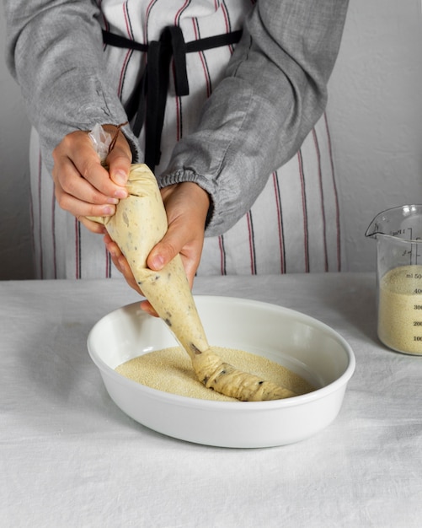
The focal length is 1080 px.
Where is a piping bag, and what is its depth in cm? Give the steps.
Pixel: (170, 282)
Opposite edges: (92, 132), (238, 398)
Size in the image = √((238 - 92)² + (398 - 132)²) = 303 px
Physical size ≈ 25.5 cm
Depth = focal length · physical size / size in the image = 1080 · 25.5 / 303 = 90.9 cm
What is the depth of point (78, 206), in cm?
94.5
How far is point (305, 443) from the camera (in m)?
0.86
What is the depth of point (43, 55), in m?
1.19
